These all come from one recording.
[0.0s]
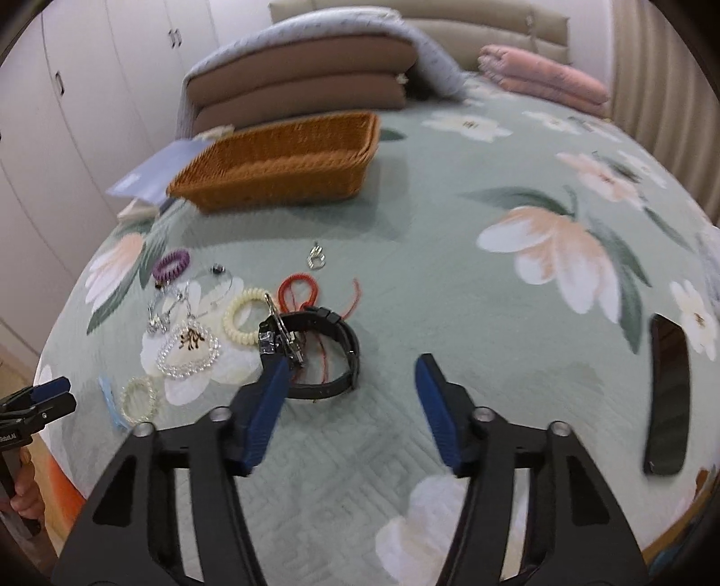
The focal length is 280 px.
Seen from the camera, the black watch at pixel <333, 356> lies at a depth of eight inches.
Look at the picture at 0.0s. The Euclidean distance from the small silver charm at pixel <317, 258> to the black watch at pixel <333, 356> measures four inches.
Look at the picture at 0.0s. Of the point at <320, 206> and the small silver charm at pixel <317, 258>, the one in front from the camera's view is the small silver charm at pixel <317, 258>.
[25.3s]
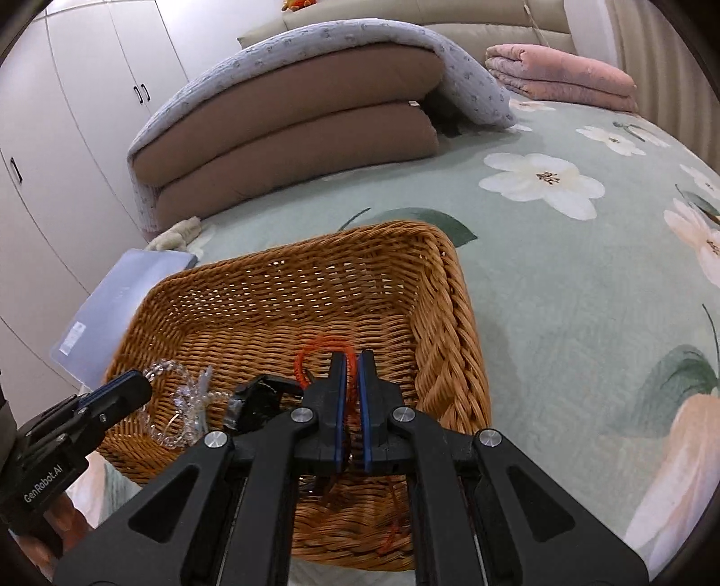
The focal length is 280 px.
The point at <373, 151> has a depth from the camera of sixteen inches.
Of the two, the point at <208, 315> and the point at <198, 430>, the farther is the point at <208, 315>.
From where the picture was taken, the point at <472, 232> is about ten inches away.
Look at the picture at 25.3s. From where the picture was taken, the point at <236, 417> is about five inches away.
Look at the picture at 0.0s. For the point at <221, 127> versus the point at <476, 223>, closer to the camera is the point at <476, 223>.
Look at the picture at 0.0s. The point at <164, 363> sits eight inches from the camera.
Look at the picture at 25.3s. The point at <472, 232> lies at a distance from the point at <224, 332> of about ten inches.
